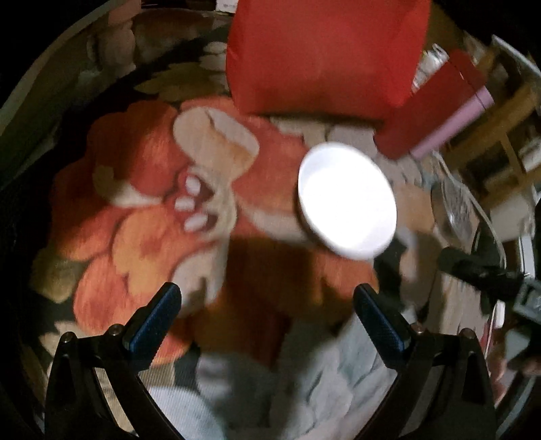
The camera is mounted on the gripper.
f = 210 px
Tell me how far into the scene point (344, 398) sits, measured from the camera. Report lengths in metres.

~0.16 m

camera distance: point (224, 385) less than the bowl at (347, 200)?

yes

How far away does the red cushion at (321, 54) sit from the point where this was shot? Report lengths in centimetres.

~15 cm

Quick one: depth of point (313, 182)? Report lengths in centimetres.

~19 cm

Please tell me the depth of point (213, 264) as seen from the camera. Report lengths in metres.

~0.17 m

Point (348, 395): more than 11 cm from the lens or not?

yes

